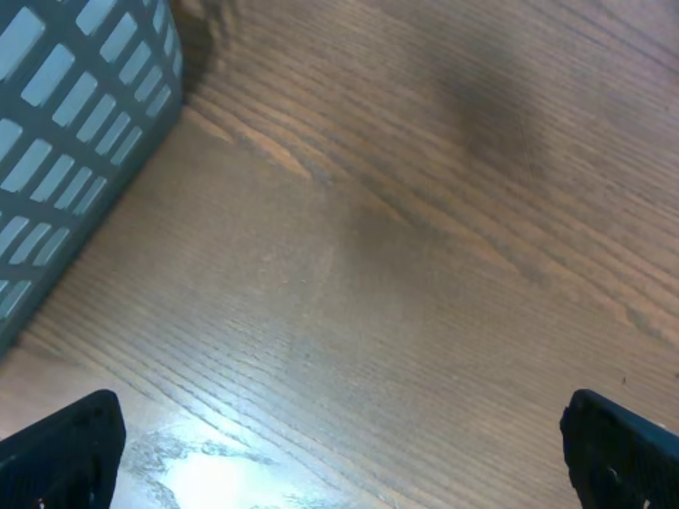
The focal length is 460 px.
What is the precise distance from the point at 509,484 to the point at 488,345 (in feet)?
0.301

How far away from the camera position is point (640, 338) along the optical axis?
0.318 m

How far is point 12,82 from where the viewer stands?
168 mm

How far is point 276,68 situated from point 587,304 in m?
0.281

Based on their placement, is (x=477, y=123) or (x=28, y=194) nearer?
(x=28, y=194)

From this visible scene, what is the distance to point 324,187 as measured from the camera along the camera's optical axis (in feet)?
1.077

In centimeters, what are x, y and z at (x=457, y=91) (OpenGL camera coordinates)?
(8.8, 12.1, -34.1)

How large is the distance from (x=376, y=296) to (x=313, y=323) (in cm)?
4.8

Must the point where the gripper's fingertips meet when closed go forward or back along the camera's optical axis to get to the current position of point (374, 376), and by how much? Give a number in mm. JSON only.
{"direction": "forward", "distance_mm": 216}

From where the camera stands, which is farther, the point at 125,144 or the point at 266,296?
the point at 266,296

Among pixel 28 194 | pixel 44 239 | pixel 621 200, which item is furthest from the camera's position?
pixel 621 200

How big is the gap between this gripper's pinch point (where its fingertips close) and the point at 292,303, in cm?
22.4

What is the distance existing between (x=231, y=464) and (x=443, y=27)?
0.348m

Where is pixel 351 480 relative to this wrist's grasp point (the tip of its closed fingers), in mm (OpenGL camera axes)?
(9, -115, -206)

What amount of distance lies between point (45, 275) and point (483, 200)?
0.293m

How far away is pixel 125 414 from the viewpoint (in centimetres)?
30.4

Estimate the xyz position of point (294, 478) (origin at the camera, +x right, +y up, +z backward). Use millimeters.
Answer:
(-29, -148, -301)

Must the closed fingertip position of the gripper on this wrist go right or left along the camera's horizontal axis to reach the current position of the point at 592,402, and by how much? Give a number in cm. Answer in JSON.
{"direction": "right", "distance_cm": 4.9}

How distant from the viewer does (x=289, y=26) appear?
345mm

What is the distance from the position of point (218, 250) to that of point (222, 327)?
0.053 metres

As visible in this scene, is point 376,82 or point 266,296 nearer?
point 266,296

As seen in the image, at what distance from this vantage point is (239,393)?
1.009 ft

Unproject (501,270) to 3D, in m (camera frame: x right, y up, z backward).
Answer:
(0.114, -0.011, -0.323)

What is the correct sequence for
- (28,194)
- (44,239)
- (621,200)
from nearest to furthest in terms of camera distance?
(28,194) < (44,239) < (621,200)

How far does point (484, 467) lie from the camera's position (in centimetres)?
30.5

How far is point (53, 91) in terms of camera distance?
18.8 centimetres

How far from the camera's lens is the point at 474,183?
0.331 m
